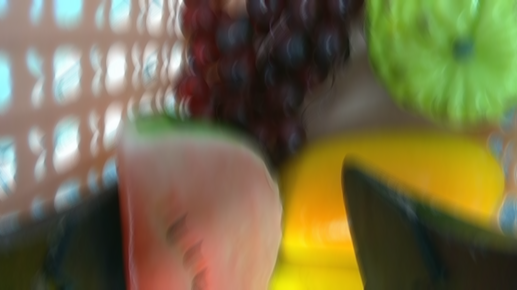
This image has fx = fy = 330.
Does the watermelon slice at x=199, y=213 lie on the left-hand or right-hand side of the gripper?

Left

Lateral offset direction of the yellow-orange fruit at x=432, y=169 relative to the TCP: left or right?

Right

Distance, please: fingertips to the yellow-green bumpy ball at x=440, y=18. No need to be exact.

4 inches

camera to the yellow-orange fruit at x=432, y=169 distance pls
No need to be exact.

5 inches

